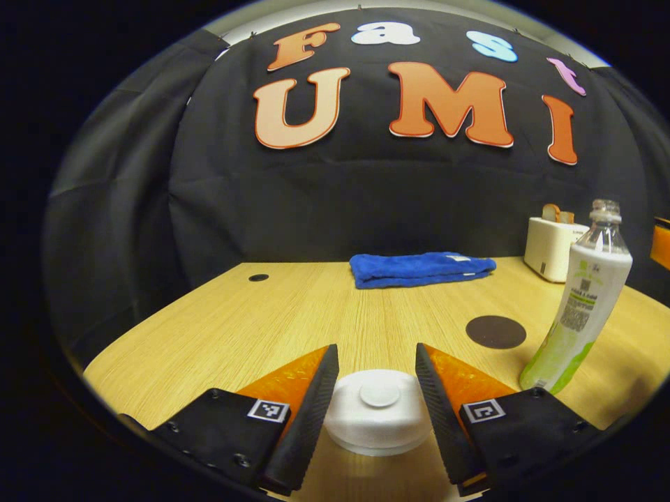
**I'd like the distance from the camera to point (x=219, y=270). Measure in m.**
0.730 m

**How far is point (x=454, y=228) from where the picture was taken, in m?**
0.561 m

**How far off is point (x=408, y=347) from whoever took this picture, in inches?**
10.5 in

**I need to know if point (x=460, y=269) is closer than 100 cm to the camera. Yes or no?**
Yes

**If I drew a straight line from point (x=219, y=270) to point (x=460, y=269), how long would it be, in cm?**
76.8 cm

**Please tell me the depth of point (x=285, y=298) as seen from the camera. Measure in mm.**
466 mm

